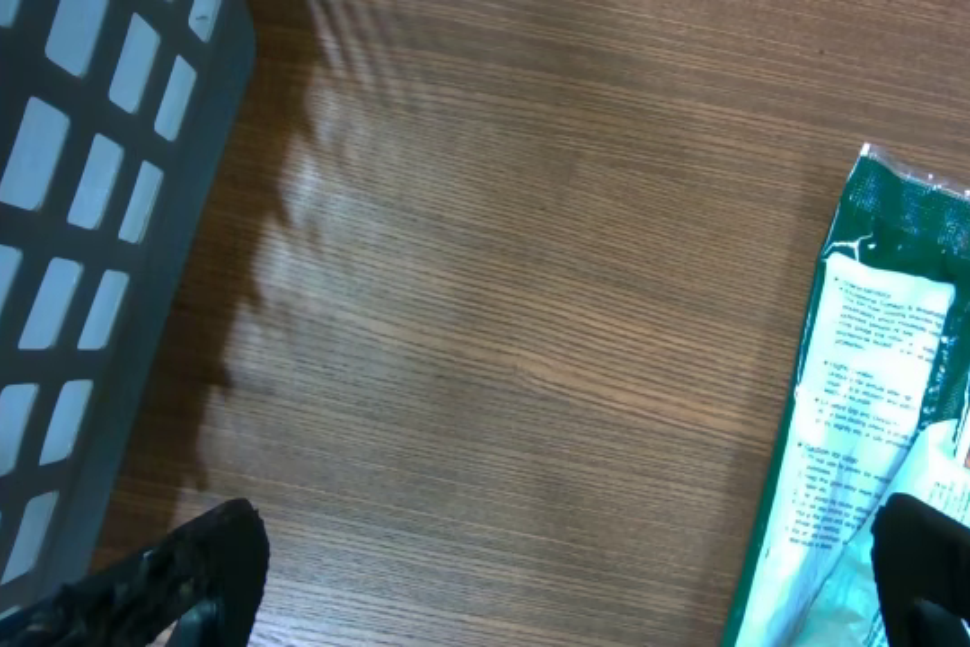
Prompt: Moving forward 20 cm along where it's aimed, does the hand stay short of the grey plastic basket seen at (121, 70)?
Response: Nope

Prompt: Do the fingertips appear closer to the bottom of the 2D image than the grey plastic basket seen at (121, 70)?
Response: Yep

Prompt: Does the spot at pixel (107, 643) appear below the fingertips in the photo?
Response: Yep

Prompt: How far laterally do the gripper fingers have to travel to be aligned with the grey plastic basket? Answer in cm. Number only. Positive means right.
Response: -12.8

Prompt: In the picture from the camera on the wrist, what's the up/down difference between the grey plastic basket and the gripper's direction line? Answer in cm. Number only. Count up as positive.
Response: +6.5

